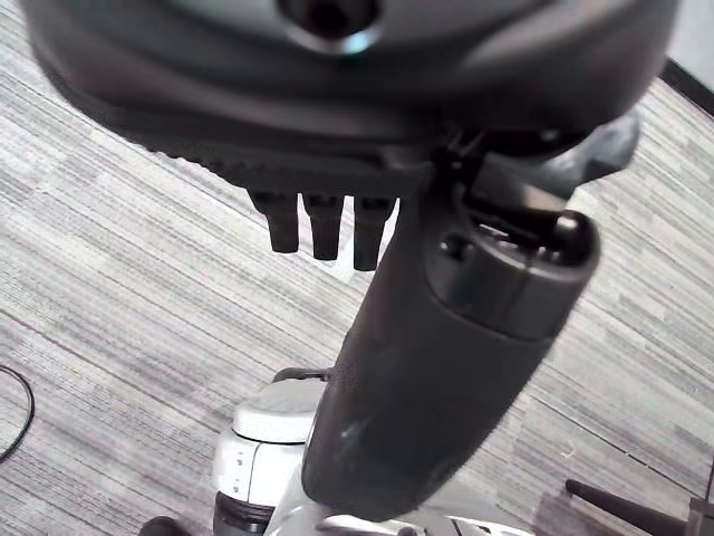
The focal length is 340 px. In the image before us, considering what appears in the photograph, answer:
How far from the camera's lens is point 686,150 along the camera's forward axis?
3.158ft

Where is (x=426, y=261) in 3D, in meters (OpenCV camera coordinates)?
(0.013, -0.004, 0.063)

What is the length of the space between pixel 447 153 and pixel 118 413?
665 millimetres

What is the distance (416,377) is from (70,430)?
672mm

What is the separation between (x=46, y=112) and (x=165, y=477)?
681 mm

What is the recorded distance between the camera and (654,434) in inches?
29.23

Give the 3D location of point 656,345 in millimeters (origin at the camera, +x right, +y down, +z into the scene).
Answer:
(715, 154, 794)

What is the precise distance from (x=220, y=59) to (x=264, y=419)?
0.256 metres

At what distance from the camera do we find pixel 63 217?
574 millimetres

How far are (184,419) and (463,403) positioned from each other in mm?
607

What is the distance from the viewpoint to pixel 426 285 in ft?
0.209

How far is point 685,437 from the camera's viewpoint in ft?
2.490

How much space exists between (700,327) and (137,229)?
130.2 centimetres

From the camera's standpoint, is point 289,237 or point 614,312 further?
point 614,312

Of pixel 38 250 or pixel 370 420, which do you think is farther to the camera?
pixel 38 250

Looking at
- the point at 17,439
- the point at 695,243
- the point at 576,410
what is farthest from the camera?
the point at 695,243

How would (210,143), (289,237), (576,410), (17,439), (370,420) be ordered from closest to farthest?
(210,143), (370,420), (289,237), (17,439), (576,410)

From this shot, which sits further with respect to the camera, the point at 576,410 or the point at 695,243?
the point at 695,243

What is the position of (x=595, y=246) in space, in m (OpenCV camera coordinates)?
(0.042, -0.006, 0.059)

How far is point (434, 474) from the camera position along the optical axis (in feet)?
0.278

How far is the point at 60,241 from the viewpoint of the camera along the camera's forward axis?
0.565 m

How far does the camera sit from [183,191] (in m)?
0.631

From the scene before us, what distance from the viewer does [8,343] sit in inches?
20.34
